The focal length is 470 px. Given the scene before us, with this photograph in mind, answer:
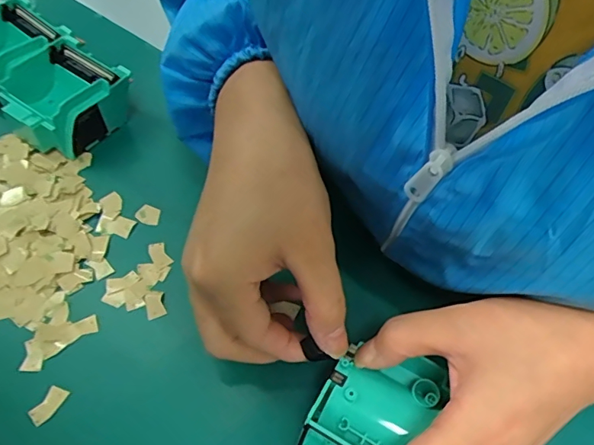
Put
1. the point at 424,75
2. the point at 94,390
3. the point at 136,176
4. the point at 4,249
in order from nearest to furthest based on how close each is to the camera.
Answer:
the point at 424,75, the point at 94,390, the point at 4,249, the point at 136,176

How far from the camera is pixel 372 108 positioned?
206 millimetres

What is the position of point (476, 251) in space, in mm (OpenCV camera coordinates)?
(84, 14, 215)

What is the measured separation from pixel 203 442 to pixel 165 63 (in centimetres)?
22.1

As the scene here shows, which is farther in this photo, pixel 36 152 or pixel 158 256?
pixel 36 152

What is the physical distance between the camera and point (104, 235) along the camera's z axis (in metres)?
0.333

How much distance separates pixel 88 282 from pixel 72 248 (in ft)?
0.085

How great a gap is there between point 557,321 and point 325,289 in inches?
4.29

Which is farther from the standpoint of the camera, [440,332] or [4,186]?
[4,186]

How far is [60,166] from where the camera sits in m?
0.358

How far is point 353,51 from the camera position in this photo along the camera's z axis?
20.1 cm

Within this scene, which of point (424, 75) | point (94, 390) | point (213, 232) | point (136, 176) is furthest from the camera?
point (136, 176)

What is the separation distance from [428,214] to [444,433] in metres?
0.095

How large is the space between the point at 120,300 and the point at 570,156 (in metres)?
0.265

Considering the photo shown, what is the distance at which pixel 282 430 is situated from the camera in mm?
274

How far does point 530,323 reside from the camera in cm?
21.2

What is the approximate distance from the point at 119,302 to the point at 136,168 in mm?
110

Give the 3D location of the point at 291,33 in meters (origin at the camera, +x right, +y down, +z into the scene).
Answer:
(-0.002, -0.088, 0.218)

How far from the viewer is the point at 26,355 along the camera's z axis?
28.8 cm

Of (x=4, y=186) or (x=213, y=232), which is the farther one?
(x=4, y=186)

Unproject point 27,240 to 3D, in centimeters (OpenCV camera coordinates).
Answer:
(-17.4, 1.2, 31.7)

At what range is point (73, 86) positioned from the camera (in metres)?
0.386

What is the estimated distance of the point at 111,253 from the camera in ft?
1.065
